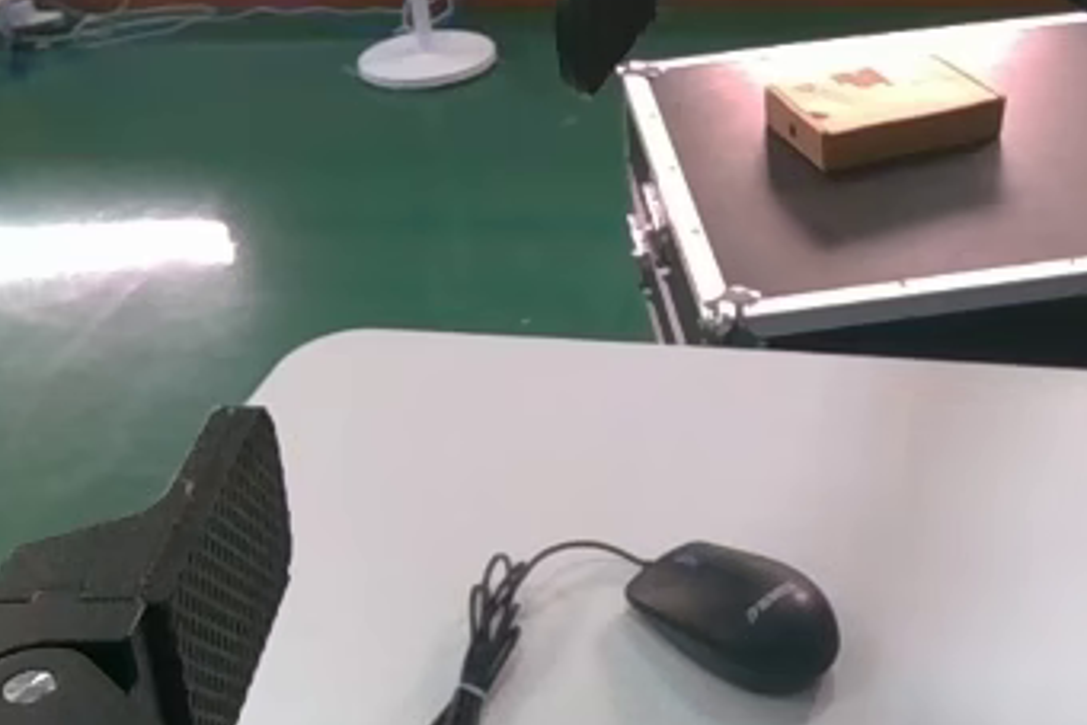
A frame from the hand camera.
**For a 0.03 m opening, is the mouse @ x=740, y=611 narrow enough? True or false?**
false

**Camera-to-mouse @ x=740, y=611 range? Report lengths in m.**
0.608 m

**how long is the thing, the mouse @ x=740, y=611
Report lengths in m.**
0.092 m

